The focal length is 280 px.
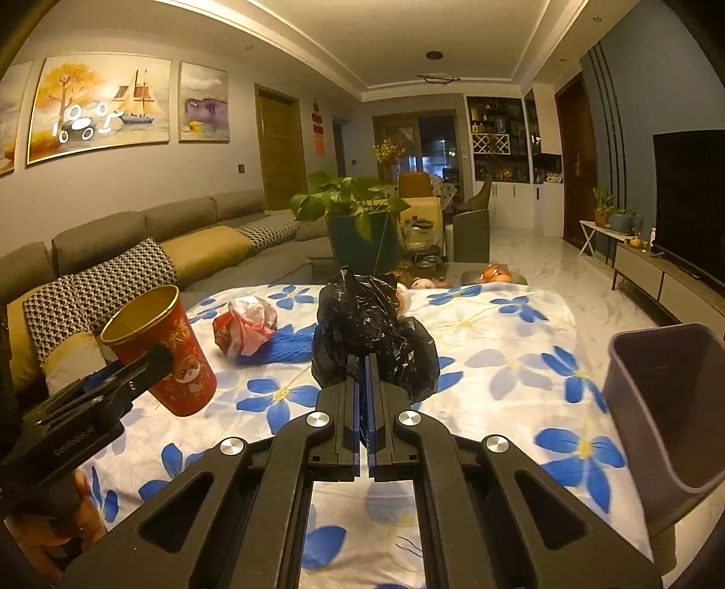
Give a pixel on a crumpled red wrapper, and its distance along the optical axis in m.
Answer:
(247, 331), 0.340 m

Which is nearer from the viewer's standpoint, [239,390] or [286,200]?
[239,390]

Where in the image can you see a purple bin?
(671, 408)

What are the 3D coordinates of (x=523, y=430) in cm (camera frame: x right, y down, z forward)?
(13.5, 11.1, 18.4)

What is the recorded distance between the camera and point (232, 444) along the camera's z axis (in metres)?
0.065

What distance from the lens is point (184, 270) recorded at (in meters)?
1.341

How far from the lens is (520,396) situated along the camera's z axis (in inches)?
8.58

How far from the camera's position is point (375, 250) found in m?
0.655

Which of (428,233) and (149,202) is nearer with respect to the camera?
(428,233)

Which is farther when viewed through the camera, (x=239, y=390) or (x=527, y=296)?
(x=527, y=296)

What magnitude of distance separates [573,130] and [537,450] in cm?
425.2

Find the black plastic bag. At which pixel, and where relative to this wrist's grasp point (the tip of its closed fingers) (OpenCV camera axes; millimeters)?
[372, 331], offset (5, -20, 2)

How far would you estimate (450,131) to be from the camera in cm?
404.4

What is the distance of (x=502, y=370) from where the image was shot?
0.258 m

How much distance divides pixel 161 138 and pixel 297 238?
4.637 ft

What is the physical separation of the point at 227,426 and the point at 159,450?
0.290 ft

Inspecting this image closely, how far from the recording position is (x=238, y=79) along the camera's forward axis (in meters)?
1.998

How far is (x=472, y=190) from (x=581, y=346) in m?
4.663

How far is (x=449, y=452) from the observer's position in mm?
63

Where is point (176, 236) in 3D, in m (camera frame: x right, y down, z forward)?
(-1.234, -0.402, 1.561)
